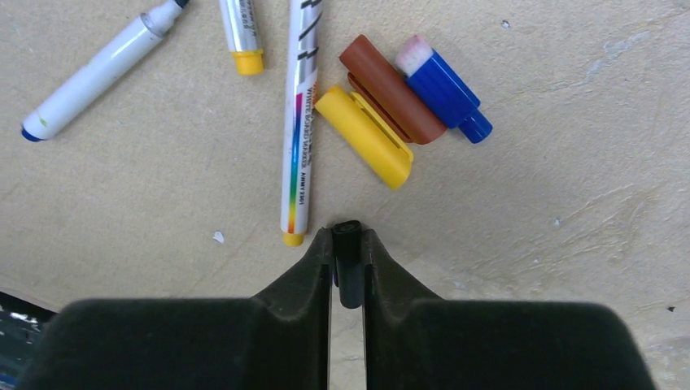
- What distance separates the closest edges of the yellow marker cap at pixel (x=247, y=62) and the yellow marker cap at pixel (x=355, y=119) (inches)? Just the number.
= 0.8
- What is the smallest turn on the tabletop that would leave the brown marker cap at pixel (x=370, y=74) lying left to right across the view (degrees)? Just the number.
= 45
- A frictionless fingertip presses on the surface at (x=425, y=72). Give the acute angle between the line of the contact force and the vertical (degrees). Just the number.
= 1
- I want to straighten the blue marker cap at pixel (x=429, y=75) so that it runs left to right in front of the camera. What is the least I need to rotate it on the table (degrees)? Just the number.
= 43
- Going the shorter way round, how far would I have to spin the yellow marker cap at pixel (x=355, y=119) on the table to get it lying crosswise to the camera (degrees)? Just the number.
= 45
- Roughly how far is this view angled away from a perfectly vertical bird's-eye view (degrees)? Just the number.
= 27
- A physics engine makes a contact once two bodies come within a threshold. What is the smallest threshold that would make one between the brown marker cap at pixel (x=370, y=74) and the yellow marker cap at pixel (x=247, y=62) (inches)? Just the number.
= 1.0
